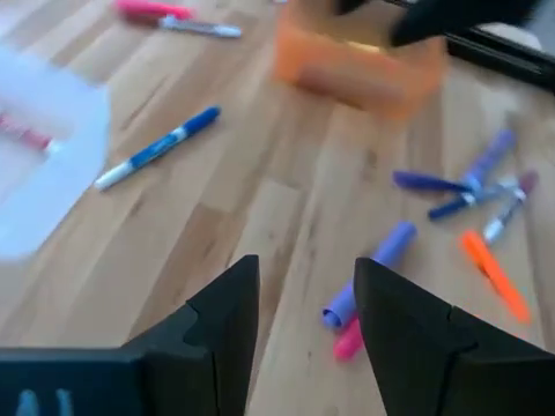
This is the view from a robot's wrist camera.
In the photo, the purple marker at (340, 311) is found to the right of the gripper.
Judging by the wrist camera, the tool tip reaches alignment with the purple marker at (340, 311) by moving down.
